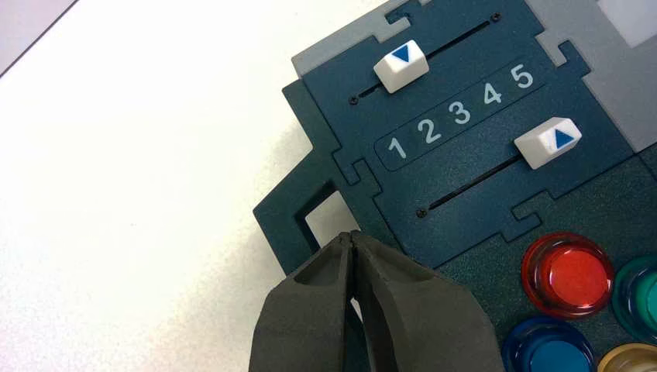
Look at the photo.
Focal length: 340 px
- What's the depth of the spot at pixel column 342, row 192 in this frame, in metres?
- 0.144 m.
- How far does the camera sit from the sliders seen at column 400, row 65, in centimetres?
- Looks like 13.2 cm.
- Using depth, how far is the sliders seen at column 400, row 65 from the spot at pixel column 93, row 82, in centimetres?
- It's about 23.4 cm.
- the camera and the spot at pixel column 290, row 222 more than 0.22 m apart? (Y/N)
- N
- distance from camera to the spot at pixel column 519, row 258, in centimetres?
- 13.4 cm from the camera.
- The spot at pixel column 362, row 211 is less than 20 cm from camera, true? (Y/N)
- Y
